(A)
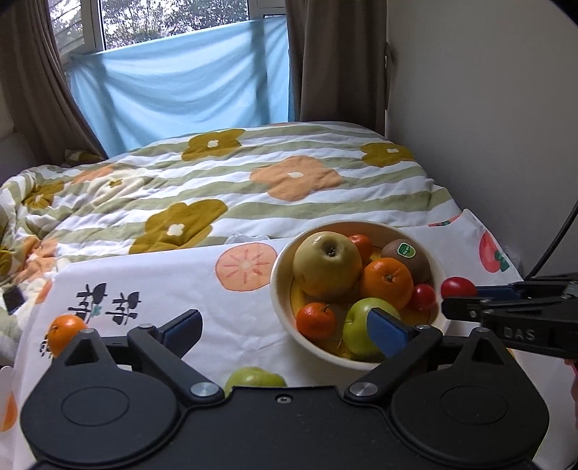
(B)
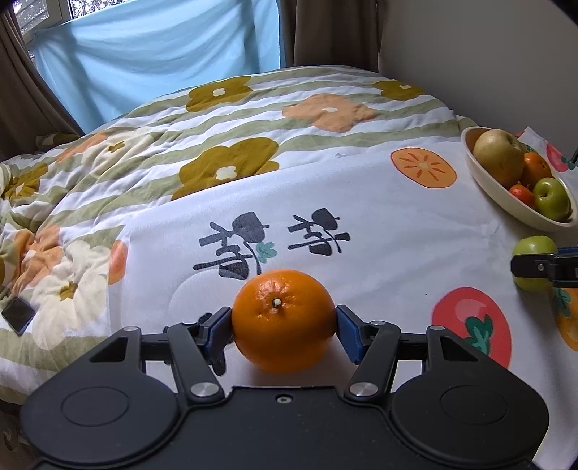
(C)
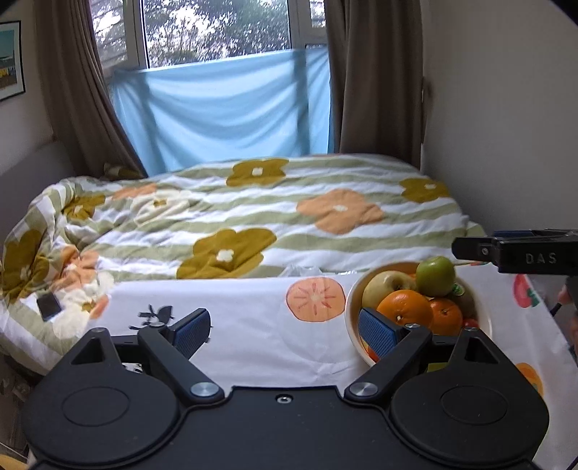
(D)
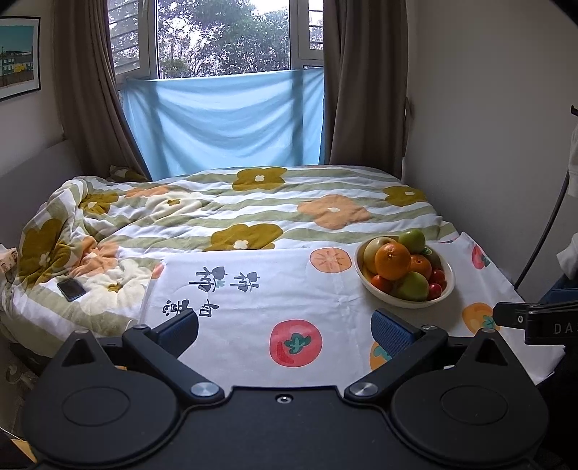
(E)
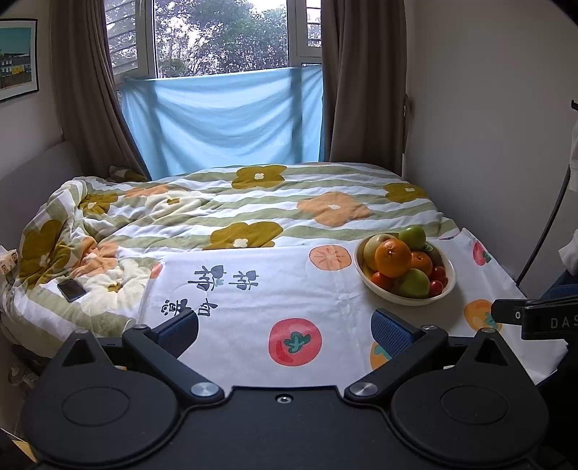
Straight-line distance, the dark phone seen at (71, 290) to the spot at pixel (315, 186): 112.7cm.
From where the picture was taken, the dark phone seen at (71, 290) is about 71.7cm away.
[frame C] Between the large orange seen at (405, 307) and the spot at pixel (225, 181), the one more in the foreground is the large orange seen at (405, 307).
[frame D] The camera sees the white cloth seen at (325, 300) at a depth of 45.1cm.
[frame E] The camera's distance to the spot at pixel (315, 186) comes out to 124.8cm.
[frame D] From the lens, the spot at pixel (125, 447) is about 3.6cm away.
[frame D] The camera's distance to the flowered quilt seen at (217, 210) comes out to 114.6cm.
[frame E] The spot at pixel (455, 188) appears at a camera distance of 110.7cm.
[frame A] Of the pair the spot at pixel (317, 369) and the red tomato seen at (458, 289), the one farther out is the spot at pixel (317, 369).
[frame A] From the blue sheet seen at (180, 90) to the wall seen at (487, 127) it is 149.9cm.
